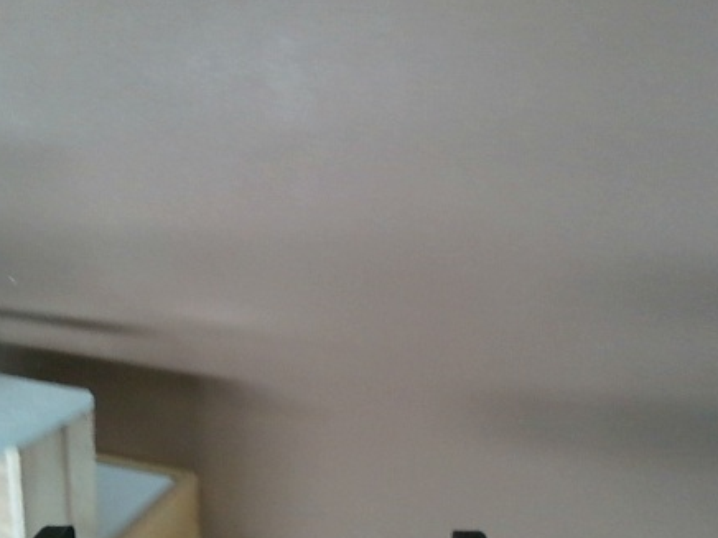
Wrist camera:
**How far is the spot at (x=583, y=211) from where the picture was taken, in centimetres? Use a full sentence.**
From the lens, the spot at (x=583, y=211) is about 36.8 centimetres away.

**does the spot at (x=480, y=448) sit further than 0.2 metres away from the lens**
yes

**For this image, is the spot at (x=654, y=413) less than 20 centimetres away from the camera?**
no

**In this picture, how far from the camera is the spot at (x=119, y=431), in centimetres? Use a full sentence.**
The camera is separated from the spot at (x=119, y=431) by 47.8 centimetres.

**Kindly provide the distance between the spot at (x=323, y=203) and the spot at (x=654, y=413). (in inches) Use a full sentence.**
The distance from the spot at (x=323, y=203) to the spot at (x=654, y=413) is 9.2 inches.

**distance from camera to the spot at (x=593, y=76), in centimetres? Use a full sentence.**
From the lens, the spot at (x=593, y=76) is about 35.4 centimetres away.

